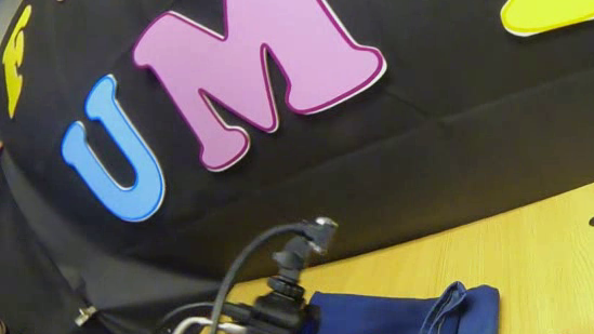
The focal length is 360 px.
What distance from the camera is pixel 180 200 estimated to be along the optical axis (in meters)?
0.718

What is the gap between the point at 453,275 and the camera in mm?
468

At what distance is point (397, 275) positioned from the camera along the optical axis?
56.5cm

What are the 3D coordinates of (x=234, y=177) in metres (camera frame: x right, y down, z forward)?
(-0.117, 0.020, 0.628)

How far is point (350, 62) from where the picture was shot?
43.7 cm

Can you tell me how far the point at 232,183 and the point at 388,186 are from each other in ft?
0.941

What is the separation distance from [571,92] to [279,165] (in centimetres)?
46.1

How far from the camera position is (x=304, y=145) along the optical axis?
53.5 centimetres

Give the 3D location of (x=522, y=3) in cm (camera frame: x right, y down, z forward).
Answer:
(24.0, -23.5, 30.8)

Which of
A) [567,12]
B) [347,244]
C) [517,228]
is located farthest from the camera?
[347,244]

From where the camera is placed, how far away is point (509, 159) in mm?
435

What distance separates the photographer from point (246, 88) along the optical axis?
51.3 cm

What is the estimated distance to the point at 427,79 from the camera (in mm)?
410

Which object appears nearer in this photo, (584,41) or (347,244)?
(584,41)

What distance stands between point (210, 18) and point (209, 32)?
0.081ft

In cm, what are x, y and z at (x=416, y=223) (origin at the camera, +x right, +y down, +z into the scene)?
(20.6, 11.3, 57.1)

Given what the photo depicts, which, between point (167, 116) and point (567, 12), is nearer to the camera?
point (567, 12)

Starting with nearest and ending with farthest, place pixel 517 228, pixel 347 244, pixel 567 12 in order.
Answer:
1. pixel 567 12
2. pixel 517 228
3. pixel 347 244

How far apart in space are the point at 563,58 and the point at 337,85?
0.993ft

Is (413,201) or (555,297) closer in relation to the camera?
(555,297)

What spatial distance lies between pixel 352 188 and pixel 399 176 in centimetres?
8.5

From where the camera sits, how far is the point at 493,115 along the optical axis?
0.402 m

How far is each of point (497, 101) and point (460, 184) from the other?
0.558 feet
